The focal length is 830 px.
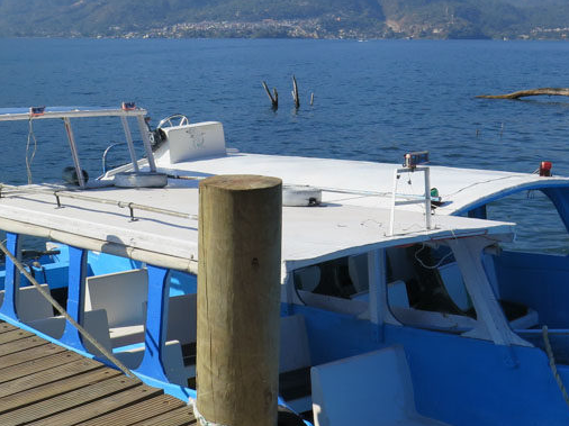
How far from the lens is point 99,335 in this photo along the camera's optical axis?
8.43 meters

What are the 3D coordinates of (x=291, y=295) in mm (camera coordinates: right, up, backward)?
(78, -818, -8468)

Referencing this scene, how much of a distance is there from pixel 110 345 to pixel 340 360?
2.64 m

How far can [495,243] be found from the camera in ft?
25.5

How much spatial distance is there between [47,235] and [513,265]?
551 centimetres

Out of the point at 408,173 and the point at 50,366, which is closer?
the point at 50,366

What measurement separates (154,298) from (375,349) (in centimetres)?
204

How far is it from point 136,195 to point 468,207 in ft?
12.5

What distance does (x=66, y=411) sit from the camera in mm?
5724

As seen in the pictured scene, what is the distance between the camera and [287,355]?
318 inches

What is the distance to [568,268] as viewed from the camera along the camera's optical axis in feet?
32.1

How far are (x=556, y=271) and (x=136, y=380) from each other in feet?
18.5

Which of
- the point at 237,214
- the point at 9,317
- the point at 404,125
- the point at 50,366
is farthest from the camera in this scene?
the point at 404,125

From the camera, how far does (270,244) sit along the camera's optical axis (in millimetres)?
4607

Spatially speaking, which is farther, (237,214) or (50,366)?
(50,366)

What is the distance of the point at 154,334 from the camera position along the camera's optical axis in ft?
23.8

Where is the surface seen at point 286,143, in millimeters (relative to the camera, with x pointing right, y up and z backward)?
(85, 3252, -38419)

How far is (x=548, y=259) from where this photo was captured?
1000 centimetres

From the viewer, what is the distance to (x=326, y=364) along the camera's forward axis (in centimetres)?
678

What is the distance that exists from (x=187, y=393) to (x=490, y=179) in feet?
15.1

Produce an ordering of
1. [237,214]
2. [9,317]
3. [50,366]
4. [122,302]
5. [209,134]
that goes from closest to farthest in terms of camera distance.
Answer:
[237,214] < [50,366] < [9,317] < [122,302] < [209,134]

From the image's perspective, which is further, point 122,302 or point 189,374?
point 122,302

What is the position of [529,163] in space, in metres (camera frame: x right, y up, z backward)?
(8.50, 1.72, -28.48)
